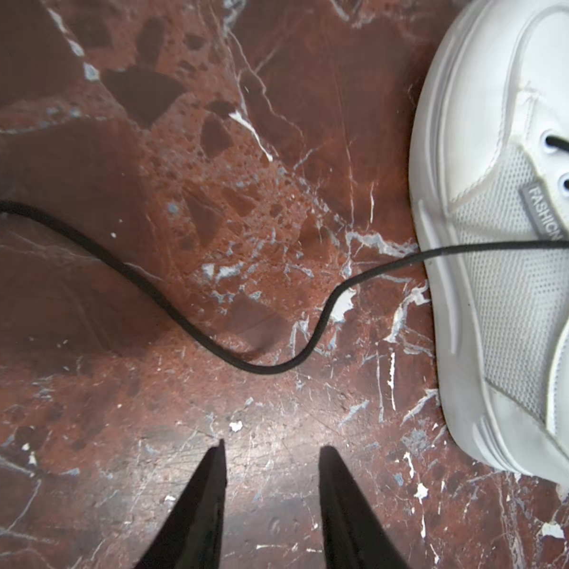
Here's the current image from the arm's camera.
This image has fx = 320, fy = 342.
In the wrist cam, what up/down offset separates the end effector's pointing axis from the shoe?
up by 0.8 cm
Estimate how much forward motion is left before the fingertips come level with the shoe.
5.0 cm
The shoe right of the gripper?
yes
